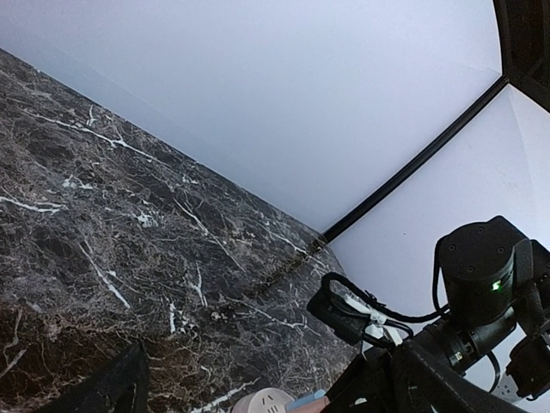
Query: Depth reading at the point at <149, 354>? I need it in metres. Tell me briefly.
Result: It's about 0.25 metres away.
Query: Depth of the point at <431, 118> from the viewer? I need it in metres. Tell me briefly.
Result: Approximately 0.84 metres.
Query: Out of the point at <500, 348> and the point at <33, 181>, which is closer in? Tell me briefly.
Result: It looks like the point at <33, 181> is nearer.
